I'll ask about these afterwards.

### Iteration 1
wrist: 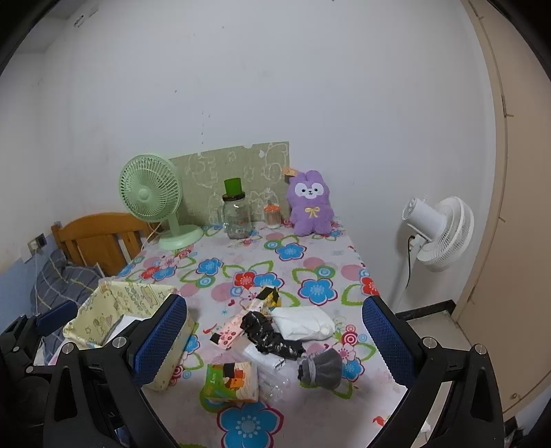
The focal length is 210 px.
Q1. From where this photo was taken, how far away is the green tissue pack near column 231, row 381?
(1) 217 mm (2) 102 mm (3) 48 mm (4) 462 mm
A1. 1

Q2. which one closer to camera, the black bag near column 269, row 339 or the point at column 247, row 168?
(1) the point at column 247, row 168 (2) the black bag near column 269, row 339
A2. 2


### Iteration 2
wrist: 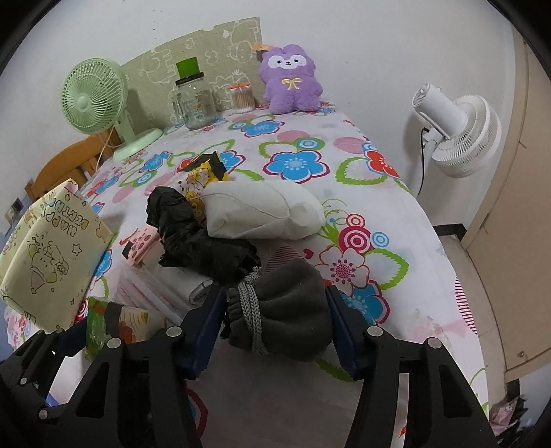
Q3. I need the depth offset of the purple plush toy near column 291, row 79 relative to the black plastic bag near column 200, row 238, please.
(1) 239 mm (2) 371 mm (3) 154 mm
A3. 1

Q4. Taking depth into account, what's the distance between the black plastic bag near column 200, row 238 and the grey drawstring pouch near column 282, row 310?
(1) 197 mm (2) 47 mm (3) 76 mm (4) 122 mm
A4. 3


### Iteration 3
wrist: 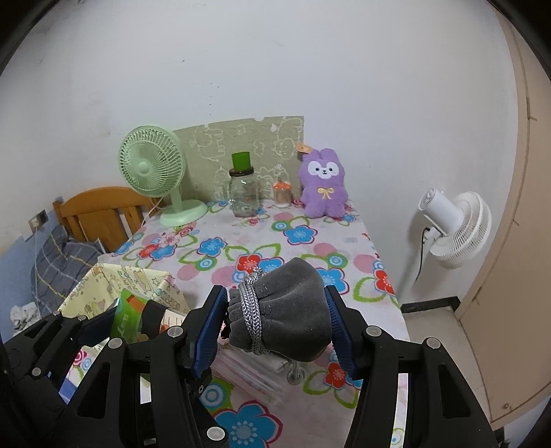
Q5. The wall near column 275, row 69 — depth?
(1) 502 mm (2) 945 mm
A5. 1

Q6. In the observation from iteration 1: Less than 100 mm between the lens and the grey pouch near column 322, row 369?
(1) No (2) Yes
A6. 1


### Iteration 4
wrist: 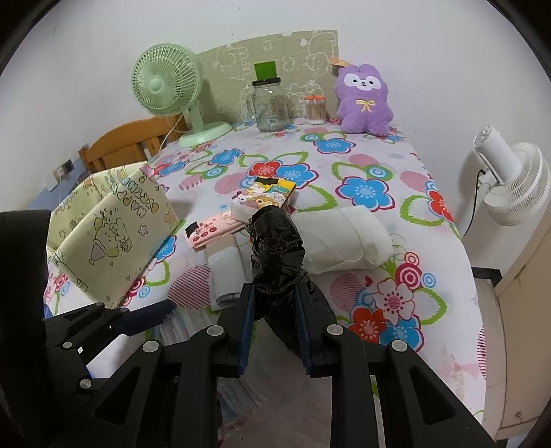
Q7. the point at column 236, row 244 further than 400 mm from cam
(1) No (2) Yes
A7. 1

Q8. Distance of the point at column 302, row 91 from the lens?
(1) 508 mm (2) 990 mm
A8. 1

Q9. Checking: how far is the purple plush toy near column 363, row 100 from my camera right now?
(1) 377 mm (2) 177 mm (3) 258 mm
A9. 1


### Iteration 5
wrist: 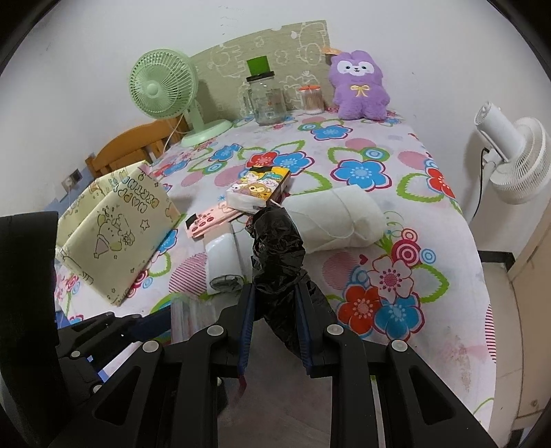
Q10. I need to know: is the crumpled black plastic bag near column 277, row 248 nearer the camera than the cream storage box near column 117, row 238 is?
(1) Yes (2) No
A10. 1


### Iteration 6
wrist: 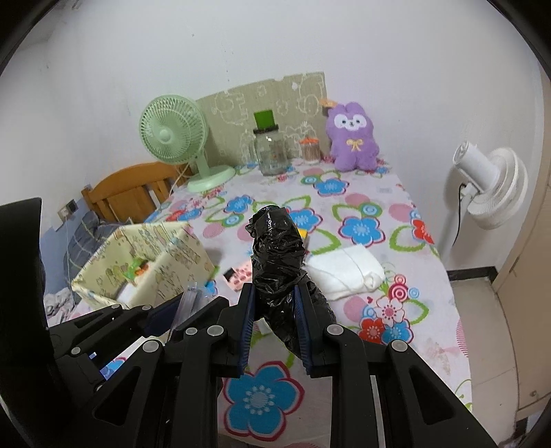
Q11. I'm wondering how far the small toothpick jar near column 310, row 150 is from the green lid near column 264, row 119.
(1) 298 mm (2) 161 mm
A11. 2

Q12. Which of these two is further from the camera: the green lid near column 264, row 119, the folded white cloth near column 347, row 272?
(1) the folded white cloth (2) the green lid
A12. 2

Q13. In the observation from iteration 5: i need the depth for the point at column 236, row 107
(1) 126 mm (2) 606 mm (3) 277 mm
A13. 2

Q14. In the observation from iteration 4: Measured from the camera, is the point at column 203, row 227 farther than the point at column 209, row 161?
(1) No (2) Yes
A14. 1

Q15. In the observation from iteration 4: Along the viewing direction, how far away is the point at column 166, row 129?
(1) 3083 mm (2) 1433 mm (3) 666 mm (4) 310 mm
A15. 3

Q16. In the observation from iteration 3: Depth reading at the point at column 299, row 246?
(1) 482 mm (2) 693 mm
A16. 1

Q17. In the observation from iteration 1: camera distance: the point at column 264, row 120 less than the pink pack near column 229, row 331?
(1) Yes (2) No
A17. 2

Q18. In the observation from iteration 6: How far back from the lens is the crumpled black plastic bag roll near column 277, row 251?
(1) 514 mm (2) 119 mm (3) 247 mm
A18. 2

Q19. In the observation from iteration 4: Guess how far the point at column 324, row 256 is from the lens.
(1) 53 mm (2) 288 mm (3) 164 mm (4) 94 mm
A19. 3

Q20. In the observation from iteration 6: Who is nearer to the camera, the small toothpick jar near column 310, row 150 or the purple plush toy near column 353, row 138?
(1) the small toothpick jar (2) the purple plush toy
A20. 2

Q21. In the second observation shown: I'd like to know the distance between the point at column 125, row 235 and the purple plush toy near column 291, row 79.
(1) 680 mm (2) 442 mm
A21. 2

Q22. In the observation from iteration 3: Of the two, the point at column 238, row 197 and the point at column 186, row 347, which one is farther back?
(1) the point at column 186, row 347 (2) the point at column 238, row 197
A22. 2

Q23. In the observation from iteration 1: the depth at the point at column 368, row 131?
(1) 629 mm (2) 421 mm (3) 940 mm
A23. 1

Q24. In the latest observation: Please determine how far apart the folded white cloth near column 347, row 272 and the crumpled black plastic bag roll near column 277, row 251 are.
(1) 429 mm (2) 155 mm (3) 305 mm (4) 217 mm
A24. 2

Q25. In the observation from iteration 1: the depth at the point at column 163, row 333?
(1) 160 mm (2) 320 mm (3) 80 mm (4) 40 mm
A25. 3

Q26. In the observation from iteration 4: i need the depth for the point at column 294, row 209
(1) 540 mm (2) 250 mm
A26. 2

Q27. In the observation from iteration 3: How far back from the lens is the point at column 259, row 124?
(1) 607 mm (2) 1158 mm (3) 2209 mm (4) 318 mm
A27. 1

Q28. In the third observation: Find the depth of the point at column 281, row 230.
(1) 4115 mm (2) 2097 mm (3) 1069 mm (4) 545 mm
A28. 4

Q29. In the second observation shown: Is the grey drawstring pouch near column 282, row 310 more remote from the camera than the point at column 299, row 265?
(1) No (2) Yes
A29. 1

